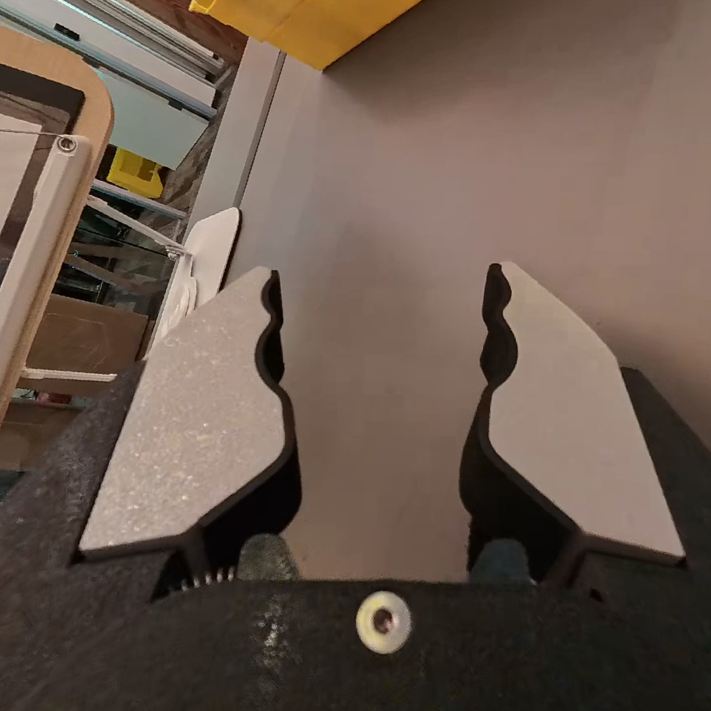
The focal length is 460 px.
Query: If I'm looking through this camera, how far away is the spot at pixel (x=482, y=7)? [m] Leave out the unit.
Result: 0.211
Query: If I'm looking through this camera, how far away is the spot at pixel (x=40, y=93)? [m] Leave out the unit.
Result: 0.340
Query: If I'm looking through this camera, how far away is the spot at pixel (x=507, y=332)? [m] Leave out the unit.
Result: 0.096
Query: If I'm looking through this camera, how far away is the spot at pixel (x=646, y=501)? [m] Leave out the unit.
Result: 0.066
